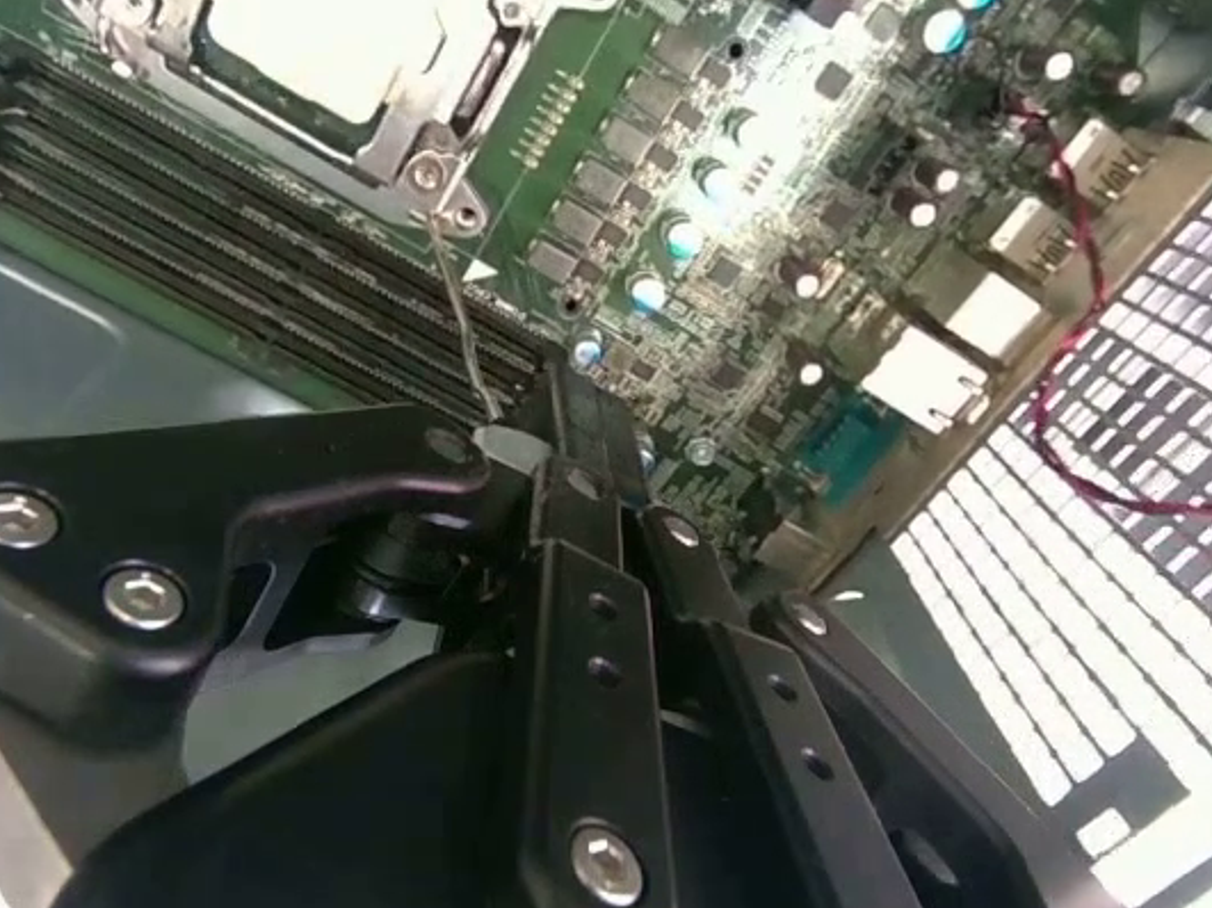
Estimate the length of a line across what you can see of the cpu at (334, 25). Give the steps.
Physical size: about 4.9 cm
Opposite edges: (206, 25), (439, 25)
Apparent size = 439 - 206 = 233 px
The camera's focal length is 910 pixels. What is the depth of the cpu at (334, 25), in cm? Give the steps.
Distance = focal length * physical size / apparent size = 910 * 4.9 / 233 = 19.1 cm
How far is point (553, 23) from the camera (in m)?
0.19
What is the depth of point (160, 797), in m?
0.07
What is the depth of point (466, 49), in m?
0.19
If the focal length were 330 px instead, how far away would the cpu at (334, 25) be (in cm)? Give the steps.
Distance = focal length * physical size / apparent size = 330 * 4.9 / 233 = 6.9 cm
